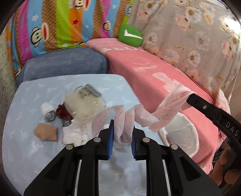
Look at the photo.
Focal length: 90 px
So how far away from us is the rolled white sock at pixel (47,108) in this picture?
0.226 m.
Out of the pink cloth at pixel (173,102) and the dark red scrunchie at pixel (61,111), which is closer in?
The pink cloth.
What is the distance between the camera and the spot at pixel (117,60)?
0.656 m.
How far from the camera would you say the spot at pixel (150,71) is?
0.616 m.
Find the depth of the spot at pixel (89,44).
0.839 m.
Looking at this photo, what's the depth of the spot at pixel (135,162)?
0.233 m.
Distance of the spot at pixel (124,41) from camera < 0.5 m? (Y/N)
N.
